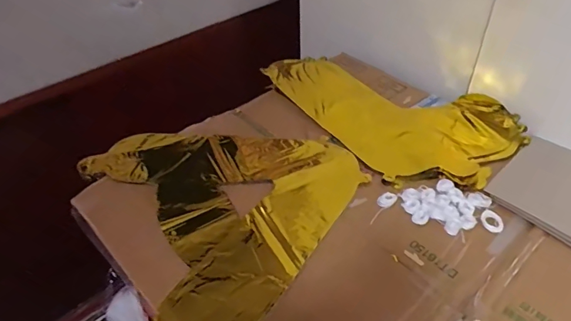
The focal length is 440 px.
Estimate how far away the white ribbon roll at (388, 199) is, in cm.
58.1
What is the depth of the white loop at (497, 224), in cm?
55.1
